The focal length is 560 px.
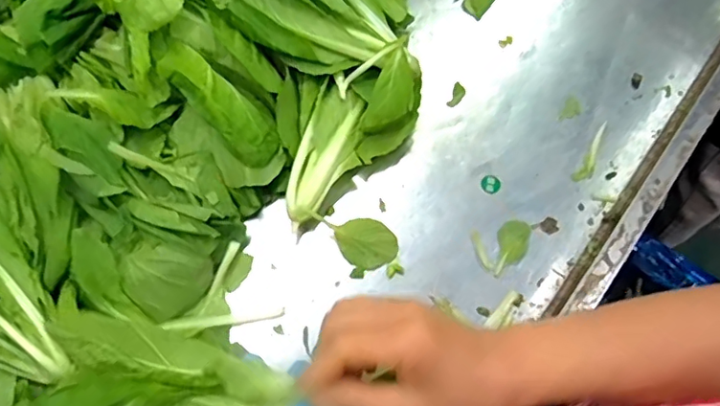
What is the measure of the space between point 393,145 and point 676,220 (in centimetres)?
74.8

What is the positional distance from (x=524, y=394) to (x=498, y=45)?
1.133ft

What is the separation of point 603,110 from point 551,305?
0.193 m

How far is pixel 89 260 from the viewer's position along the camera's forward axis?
40.2cm

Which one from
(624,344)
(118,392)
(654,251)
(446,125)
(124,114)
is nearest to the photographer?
(118,392)

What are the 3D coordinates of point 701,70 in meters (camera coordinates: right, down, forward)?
(0.319, -0.124, 0.520)

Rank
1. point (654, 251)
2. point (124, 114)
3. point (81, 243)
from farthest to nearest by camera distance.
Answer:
1. point (654, 251)
2. point (124, 114)
3. point (81, 243)

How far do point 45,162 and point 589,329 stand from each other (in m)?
0.389

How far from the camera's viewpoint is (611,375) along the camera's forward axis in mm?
312

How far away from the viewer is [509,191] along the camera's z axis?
1.581 ft

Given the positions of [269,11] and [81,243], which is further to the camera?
[269,11]

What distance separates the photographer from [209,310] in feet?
1.409

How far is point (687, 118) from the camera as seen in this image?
1.565ft

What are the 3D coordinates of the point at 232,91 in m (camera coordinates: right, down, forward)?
(-0.099, -0.087, 0.432)

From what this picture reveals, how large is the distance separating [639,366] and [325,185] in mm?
254

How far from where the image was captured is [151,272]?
0.413 meters

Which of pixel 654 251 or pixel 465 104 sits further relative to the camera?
pixel 654 251

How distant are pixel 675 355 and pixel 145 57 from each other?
410 mm

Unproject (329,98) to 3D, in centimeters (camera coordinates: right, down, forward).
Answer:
(-2.5, -8.8, 46.7)

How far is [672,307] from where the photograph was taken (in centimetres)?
33.6

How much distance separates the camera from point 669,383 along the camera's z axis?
30.9 centimetres

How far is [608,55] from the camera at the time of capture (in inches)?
20.80

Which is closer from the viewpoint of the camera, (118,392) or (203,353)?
(118,392)
